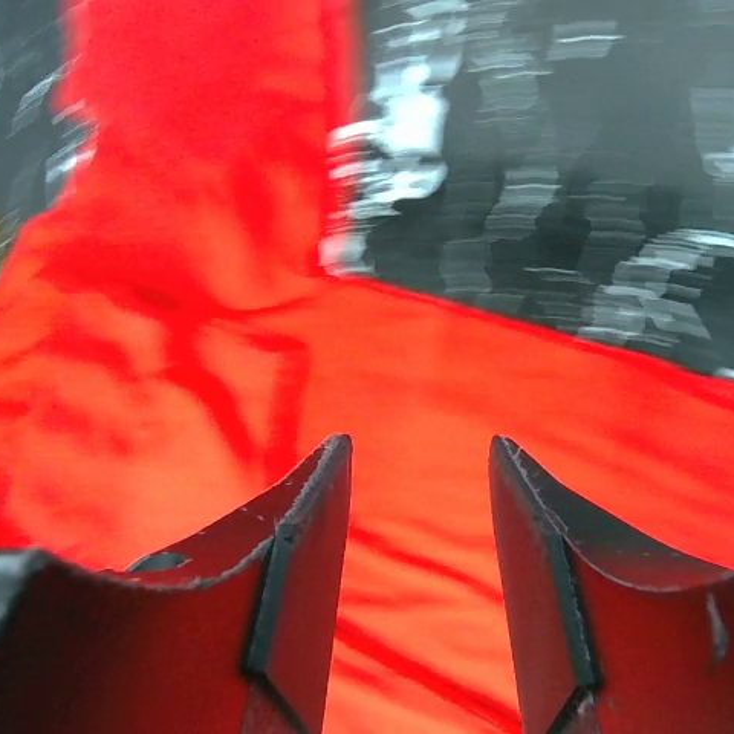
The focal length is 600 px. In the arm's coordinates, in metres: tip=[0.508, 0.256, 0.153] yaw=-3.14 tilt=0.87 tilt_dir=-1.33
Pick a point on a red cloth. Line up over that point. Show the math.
Red cloth: pixel (162, 350)
Where the gripper would land: (502, 404)
Error right in the picture ≈ -0.187 m
Error up in the picture ≈ 0.027 m
Picture right, in the arm's axes = (cos(yaw), sin(yaw)) = (cos(-3.14), sin(-3.14)) = (-1.000, -0.002)
Picture up, in the arm's axes = (-sin(yaw), cos(yaw)) = (0.002, -1.000)
Move = error right · picture right + error up · picture up = -0.187 · (-1.000, -0.002) + 0.027 · (0.002, -1.000) = (0.187, -0.027) m
Target = tip + move = (0.508, 0.256) + (0.187, -0.027) = (0.695, 0.229) m
Length of the move = √(0.187² + (-0.027)²) = 0.189 m
Lined up already (within 0.02 m)? 0.189 ≥ 0.02, so no
